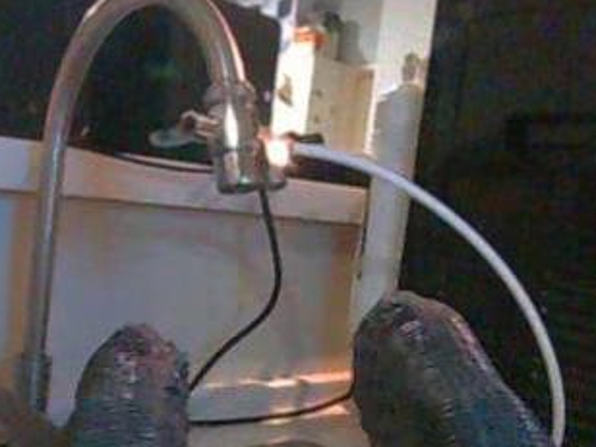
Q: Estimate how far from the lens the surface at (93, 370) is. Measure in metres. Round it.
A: approx. 0.09 metres
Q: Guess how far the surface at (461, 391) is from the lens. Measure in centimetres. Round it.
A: approx. 8 centimetres
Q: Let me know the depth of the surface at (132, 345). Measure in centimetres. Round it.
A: approx. 10 centimetres
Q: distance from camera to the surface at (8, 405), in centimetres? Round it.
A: approx. 51 centimetres
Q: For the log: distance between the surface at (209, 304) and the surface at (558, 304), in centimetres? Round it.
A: approx. 30 centimetres
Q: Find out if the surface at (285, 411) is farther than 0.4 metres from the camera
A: yep
